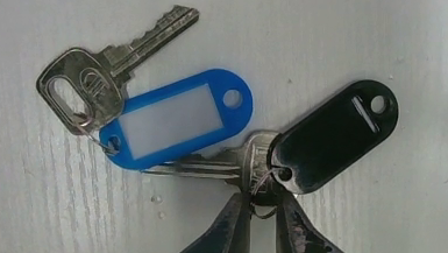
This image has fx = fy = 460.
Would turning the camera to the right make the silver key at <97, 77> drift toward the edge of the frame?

yes

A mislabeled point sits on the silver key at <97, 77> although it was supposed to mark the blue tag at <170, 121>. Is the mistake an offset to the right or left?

left

